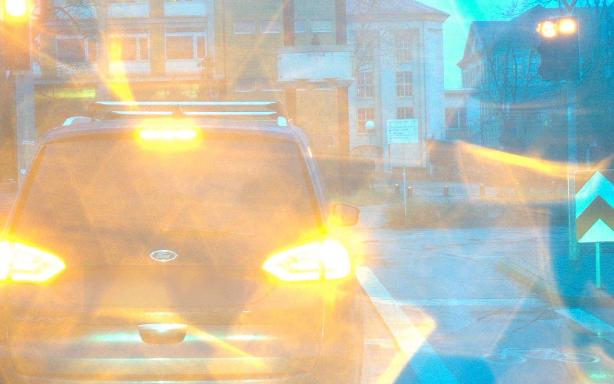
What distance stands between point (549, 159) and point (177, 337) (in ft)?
27.9

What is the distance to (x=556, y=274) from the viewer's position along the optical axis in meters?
13.3

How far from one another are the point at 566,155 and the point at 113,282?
8.60 m

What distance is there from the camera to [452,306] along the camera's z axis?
43.9 ft

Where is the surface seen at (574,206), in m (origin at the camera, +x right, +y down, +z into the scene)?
(2.82, 0.15, 13.28)

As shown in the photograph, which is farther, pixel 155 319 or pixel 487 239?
pixel 487 239

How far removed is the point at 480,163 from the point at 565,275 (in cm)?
147

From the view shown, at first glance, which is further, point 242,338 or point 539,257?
point 539,257

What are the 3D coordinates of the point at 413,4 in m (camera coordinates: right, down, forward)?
(1.40, -2.46, 16.60)

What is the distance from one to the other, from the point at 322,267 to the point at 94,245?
1.01m

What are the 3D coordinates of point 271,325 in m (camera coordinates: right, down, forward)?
(-0.16, 0.58, 5.55)

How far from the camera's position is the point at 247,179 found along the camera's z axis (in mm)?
5552

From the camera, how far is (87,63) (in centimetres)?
1356

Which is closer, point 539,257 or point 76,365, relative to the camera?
point 76,365

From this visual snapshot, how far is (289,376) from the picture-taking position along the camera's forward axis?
5581 millimetres

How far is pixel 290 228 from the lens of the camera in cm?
557

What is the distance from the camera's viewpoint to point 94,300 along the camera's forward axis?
5.52 metres

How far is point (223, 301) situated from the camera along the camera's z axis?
18.0 feet

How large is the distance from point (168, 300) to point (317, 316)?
66cm

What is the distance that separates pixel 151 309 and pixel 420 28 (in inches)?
455

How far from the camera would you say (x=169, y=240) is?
5551 millimetres
